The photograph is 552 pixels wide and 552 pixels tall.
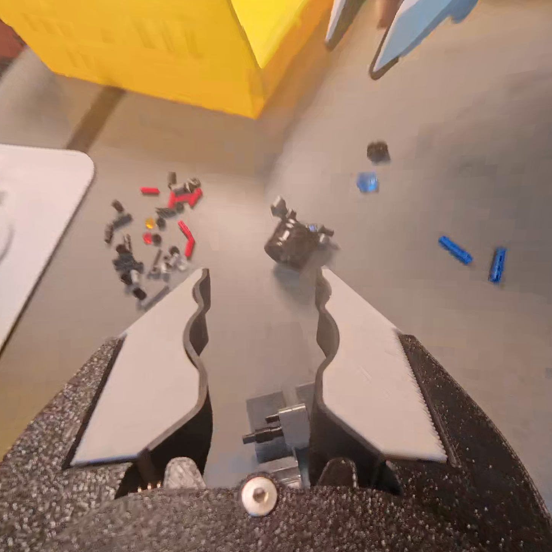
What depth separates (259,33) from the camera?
0.34 m

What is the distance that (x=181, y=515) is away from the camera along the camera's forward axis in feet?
0.15

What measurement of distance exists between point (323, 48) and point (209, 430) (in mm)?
363

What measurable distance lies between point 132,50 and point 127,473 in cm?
33.0

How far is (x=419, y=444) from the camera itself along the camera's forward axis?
0.06 metres

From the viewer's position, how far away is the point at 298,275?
219 mm

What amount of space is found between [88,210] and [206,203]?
0.357 ft

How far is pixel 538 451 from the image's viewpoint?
0.513 ft

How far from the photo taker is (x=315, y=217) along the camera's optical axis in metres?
0.24

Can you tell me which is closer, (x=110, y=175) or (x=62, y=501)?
(x=62, y=501)

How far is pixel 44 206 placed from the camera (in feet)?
0.91

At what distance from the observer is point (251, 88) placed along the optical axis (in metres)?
0.26

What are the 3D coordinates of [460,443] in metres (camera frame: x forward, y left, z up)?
(0.062, -0.039, -0.036)

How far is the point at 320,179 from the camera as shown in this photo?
25.4cm

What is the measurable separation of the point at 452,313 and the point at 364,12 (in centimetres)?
32.1

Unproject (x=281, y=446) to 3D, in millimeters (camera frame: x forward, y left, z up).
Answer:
(171, -3, -101)

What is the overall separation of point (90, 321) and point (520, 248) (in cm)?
30.6

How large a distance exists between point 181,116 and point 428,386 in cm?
32.3

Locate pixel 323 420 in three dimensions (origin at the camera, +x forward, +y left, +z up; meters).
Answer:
(0.070, -0.011, -0.035)
